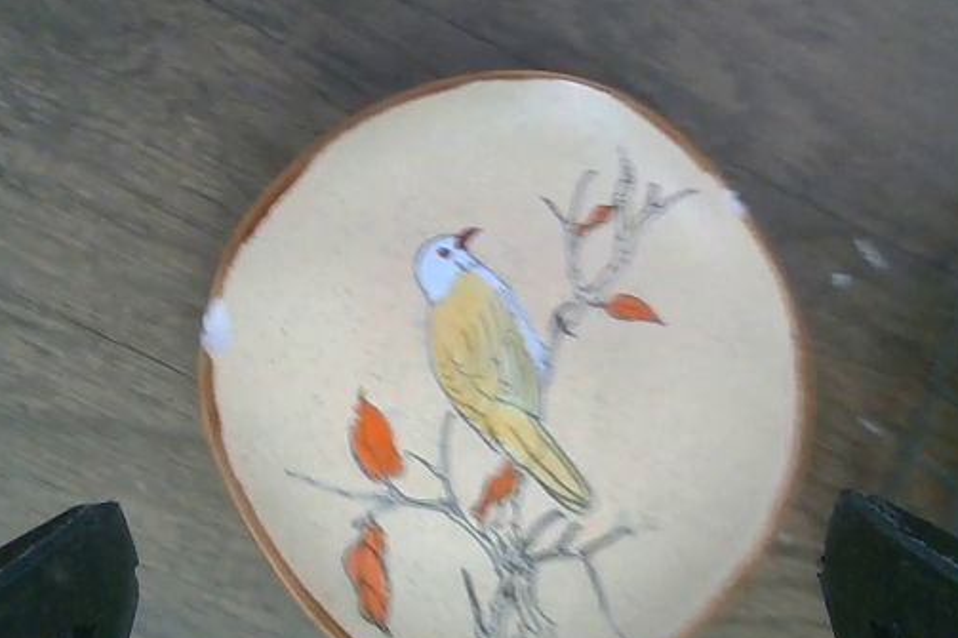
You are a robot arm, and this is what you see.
the bird plate seen at 507,404 distance from lens (mm):
251
the bird plate seen at 507,404 est. width (mm):
193
